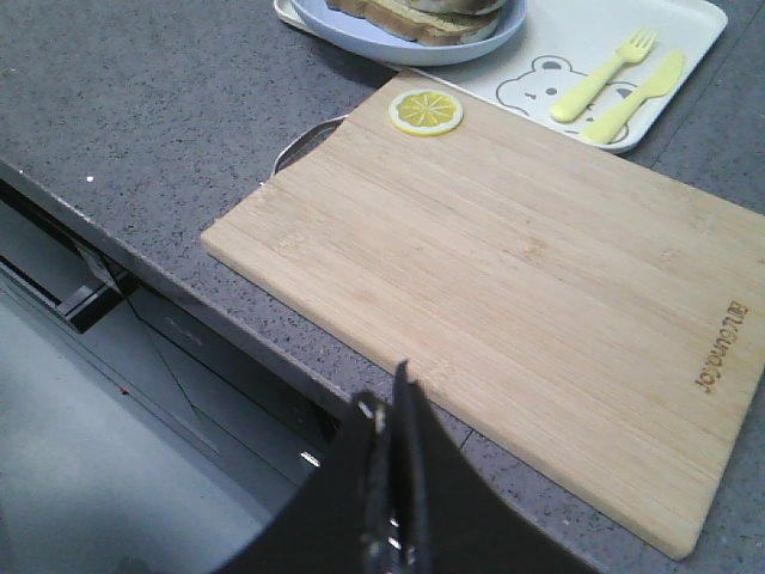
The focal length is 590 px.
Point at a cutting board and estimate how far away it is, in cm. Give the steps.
Position in the image: (515, 288)
Edges: (332, 134), (748, 407)
Apparent span = sqrt((748 - 332)**2 + (407 - 134)**2) = 498 px
Physical span ~ 32.1 cm
Depth = focal length * physical span / apparent span = 590 * 32.1 / 498 = 38.0 cm
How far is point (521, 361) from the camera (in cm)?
33.2
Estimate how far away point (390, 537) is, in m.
0.10
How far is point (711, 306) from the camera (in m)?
0.35
